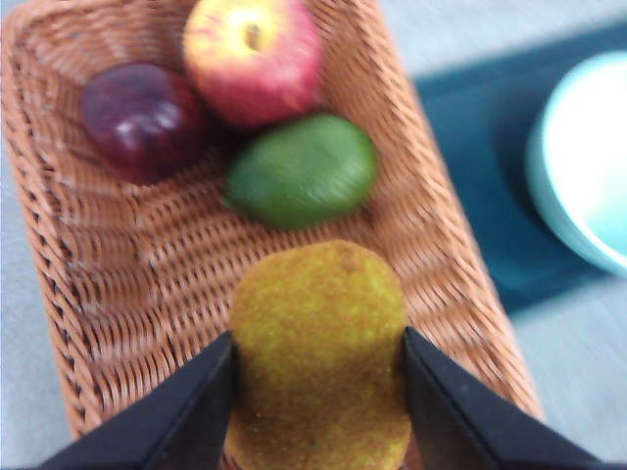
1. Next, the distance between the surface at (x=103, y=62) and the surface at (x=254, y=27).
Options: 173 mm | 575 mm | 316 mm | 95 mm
95 mm
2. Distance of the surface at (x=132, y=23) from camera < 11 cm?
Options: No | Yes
No
